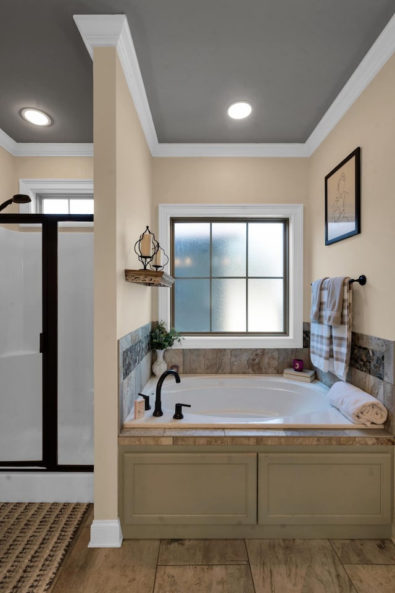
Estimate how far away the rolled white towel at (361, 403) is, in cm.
172.0
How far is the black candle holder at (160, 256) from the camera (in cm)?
198.2
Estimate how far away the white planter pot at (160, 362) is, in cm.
255.9
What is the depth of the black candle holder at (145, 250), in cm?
185.2
